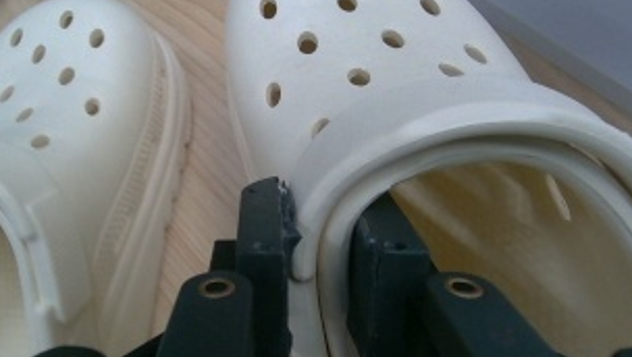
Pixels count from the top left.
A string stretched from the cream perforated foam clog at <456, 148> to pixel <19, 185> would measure 113 mm.
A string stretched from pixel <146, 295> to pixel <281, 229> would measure 136 mm.
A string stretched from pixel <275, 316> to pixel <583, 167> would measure 64 mm.
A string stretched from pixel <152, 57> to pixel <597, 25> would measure 226 mm.
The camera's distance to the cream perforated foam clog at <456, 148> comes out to 86 mm.
